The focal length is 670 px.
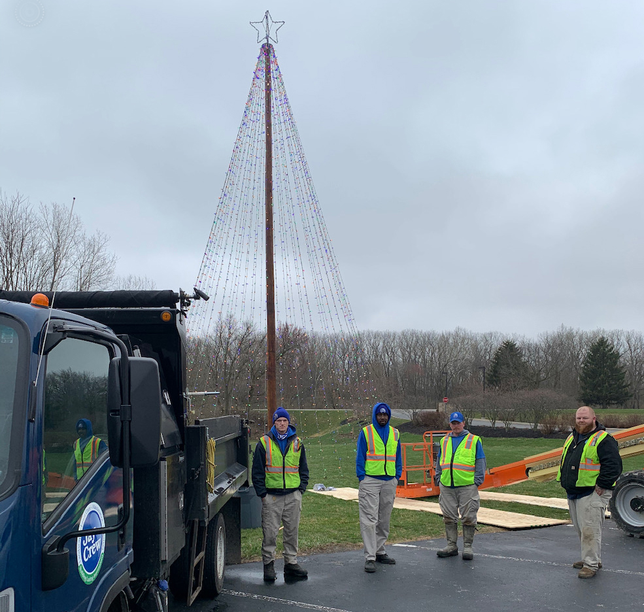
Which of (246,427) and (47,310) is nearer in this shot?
(47,310)

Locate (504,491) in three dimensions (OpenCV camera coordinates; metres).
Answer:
(4.00, 4.07, 14.66)

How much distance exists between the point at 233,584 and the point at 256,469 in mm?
1225

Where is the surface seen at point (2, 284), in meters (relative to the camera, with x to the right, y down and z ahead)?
(-9.40, -0.63, 19.67)

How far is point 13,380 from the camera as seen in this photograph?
258cm

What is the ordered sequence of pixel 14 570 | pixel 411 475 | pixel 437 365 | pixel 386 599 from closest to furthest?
pixel 14 570, pixel 386 599, pixel 411 475, pixel 437 365

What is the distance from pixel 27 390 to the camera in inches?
101

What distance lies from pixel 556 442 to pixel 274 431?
76.7 feet

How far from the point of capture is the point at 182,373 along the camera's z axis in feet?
16.8

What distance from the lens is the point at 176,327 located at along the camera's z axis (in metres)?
5.05

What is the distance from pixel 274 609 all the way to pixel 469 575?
2422 mm

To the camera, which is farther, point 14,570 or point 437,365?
point 437,365

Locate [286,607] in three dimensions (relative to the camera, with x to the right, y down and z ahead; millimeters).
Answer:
(-345, 2886, 6398)

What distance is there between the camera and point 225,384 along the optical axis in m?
21.9

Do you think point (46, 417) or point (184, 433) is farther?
point (184, 433)

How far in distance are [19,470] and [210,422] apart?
3.40 meters

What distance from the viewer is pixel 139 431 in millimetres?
2789

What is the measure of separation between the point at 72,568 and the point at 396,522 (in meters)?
8.62

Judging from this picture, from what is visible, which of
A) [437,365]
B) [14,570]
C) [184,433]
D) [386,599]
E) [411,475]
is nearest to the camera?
[14,570]

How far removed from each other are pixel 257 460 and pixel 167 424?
312cm

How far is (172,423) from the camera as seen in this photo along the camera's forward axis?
4770 millimetres

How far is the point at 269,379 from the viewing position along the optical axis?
13250 millimetres

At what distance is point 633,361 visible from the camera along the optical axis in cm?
7781
